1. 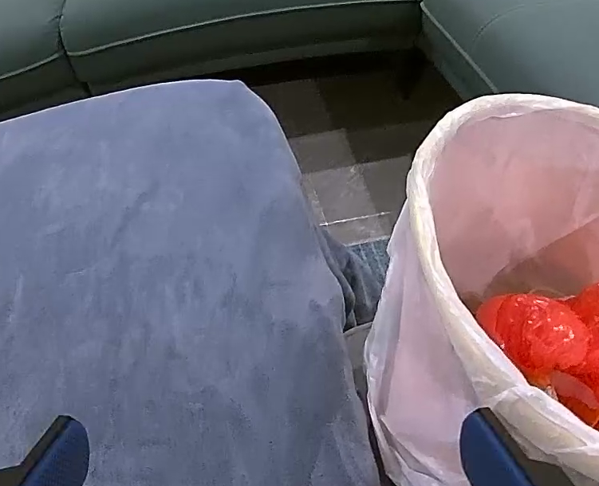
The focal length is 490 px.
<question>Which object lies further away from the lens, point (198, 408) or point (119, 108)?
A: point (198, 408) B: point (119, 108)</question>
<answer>B</answer>
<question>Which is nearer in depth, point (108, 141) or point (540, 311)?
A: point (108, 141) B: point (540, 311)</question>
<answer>B</answer>
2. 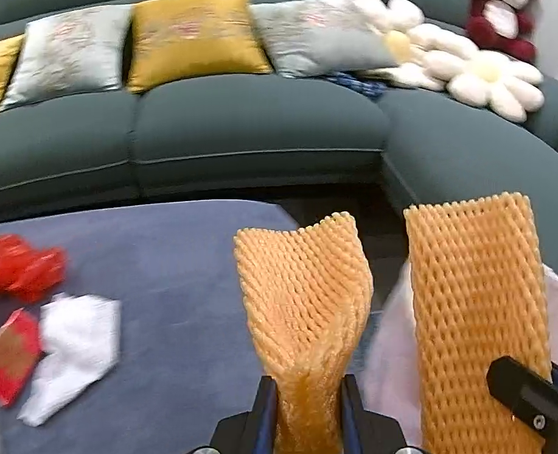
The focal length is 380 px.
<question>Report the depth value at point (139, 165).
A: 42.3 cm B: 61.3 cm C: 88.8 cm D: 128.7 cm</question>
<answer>C</answer>
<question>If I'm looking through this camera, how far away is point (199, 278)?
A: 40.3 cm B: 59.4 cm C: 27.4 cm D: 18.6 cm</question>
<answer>A</answer>
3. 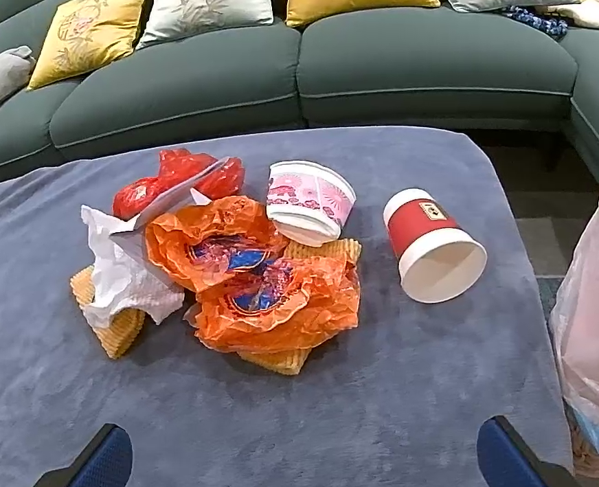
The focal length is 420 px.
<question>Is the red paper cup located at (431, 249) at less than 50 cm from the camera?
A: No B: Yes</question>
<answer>B</answer>
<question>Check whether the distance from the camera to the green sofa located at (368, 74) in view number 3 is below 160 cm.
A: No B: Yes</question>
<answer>B</answer>
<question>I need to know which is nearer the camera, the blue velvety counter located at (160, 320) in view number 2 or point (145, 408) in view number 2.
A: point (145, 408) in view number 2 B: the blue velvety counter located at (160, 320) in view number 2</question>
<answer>A</answer>
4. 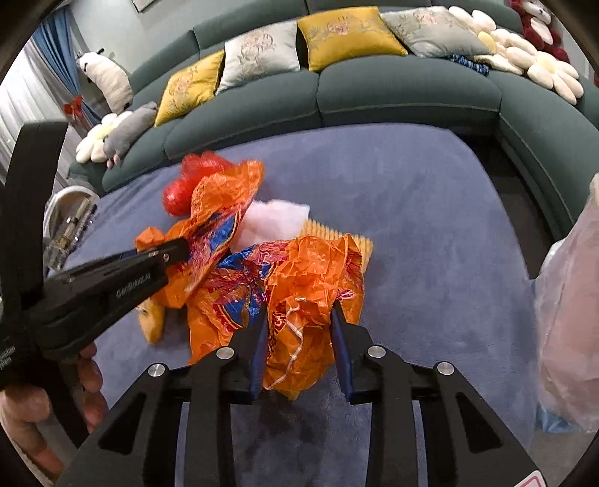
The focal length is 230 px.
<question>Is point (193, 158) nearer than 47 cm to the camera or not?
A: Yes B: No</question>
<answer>A</answer>
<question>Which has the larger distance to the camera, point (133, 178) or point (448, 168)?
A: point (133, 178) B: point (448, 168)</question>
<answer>A</answer>
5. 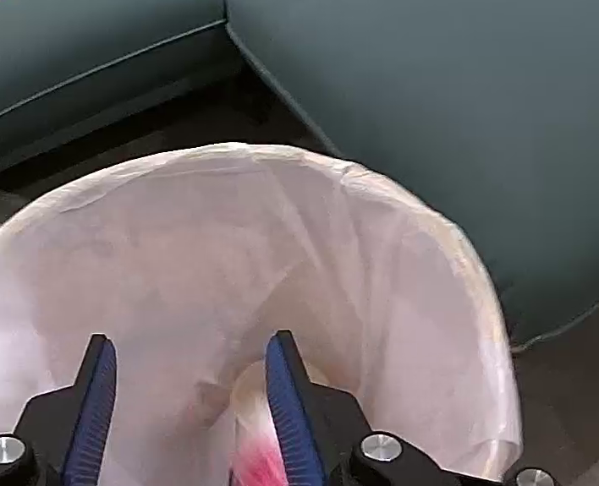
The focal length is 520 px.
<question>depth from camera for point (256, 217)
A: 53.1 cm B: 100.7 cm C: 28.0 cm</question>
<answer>C</answer>
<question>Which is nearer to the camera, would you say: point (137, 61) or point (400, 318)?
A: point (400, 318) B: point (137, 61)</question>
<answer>A</answer>
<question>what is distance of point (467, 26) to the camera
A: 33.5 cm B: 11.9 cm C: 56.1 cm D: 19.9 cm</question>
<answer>C</answer>
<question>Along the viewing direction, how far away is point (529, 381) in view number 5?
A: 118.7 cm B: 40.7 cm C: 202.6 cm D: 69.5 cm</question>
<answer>D</answer>
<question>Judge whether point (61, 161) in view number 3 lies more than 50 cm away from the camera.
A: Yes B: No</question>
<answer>A</answer>
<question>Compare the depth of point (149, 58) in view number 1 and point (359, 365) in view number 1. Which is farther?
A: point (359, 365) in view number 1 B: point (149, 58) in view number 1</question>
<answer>B</answer>
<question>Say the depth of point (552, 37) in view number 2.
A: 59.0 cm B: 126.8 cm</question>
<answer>B</answer>
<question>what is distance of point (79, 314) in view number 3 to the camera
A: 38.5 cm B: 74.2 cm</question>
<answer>A</answer>
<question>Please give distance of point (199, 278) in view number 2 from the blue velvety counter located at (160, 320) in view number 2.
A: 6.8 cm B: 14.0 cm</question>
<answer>A</answer>
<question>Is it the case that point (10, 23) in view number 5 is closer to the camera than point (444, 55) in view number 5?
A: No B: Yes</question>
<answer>A</answer>
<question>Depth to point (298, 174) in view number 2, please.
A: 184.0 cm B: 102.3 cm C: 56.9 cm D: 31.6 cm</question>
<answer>B</answer>
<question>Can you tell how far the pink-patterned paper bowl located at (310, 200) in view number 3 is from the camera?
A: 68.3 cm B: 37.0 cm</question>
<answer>B</answer>
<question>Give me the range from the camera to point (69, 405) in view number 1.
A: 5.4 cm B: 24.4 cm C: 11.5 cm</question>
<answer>B</answer>
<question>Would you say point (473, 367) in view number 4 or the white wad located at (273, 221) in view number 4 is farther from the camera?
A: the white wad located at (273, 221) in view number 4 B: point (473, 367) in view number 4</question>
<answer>A</answer>
